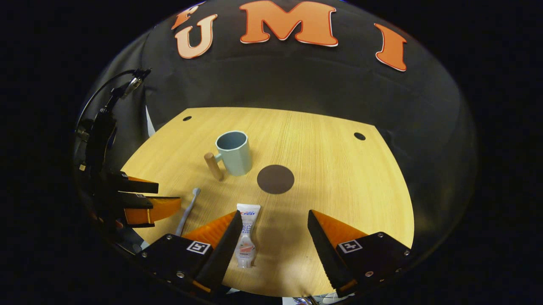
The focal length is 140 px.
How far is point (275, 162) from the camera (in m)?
0.35
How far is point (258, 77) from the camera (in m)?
0.46
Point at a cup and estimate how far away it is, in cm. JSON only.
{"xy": [233, 152], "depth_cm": 26.0}
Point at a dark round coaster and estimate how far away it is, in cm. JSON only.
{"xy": [275, 179], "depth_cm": 31.3}
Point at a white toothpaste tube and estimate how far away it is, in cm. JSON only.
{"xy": [247, 234], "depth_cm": 21.1}
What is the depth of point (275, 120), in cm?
50.0
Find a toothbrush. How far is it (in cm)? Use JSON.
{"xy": [187, 211], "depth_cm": 25.1}
